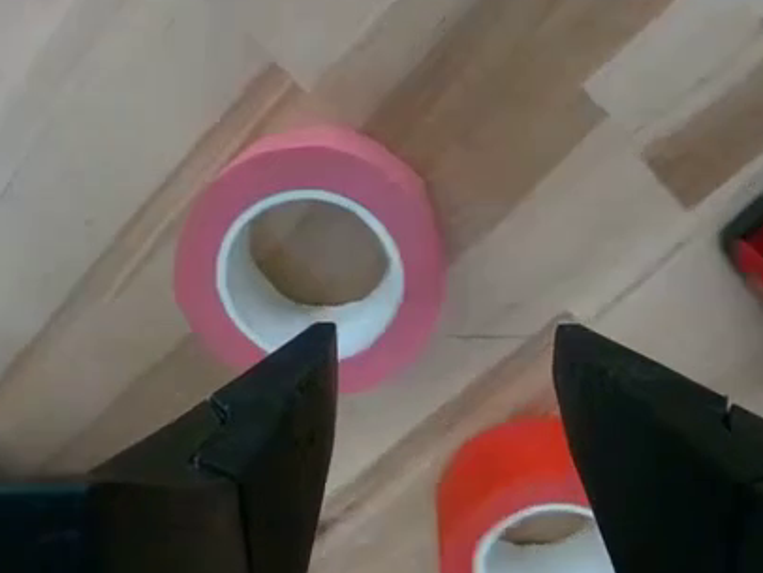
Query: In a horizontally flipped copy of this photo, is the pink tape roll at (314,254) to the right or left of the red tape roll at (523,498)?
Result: Right
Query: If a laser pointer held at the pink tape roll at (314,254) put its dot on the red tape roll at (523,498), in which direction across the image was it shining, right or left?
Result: Right
